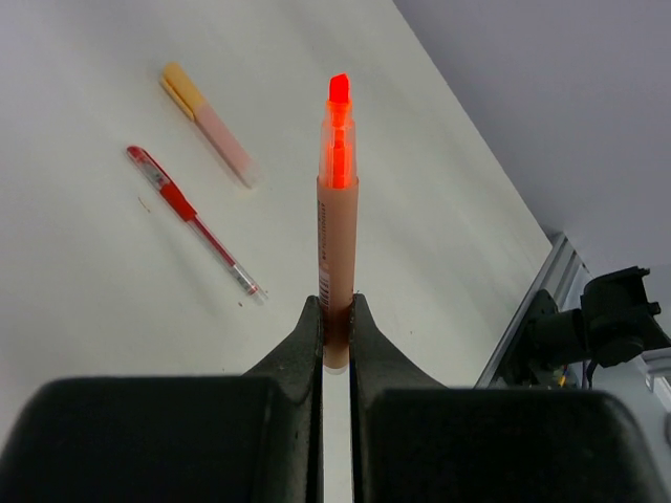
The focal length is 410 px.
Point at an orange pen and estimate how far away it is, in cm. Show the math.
Pixel: (337, 180)
Edge pixels: (318, 221), (355, 221)
Apparent size = 355 − 318 = 37 px
True size ≈ 1.0 cm
Depth = focal length × true size ÷ apparent size = 410 × 1.0 ÷ 37 = 11.1 cm
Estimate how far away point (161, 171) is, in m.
0.301
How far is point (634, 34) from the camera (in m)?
0.585
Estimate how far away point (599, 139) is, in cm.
66.2
